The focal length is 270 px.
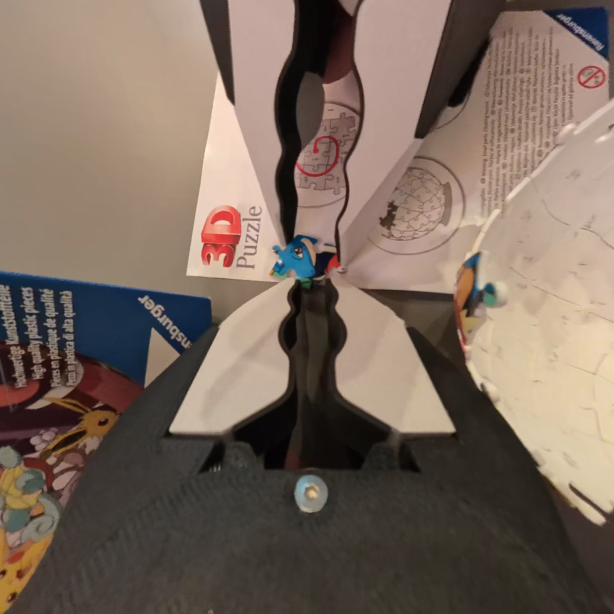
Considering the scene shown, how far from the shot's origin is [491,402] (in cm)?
6.8

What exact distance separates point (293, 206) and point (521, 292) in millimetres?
105

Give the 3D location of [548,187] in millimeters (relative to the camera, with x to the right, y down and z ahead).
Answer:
(82, -41, 90)

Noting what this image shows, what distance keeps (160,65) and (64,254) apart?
5.58 inches

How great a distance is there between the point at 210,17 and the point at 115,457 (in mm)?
135

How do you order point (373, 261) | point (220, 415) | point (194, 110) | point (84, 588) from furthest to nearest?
point (194, 110) → point (373, 261) → point (220, 415) → point (84, 588)

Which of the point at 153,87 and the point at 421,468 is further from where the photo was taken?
the point at 153,87

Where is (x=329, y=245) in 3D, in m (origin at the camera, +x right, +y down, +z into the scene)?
(0.013, -0.033, 0.145)

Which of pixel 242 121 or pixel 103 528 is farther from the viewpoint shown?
pixel 242 121

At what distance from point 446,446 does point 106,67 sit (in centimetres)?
29.7

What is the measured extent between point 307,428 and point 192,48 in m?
0.247

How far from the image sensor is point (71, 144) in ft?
0.638

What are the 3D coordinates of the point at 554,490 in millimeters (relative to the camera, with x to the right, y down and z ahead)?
(104, 76, 113)

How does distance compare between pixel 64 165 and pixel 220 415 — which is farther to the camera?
pixel 64 165

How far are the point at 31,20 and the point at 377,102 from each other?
31.6 centimetres

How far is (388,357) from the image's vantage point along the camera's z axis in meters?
0.081

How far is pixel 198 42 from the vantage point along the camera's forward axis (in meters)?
0.180

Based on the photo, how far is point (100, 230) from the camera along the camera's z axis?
0.592 feet

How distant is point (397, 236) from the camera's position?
0.454 feet

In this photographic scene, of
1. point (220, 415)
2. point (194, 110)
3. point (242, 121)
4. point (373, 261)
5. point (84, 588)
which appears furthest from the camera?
point (194, 110)

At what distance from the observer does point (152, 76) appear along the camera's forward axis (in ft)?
0.607

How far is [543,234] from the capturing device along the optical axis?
0.101 m

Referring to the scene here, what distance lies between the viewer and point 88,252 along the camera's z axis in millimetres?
181
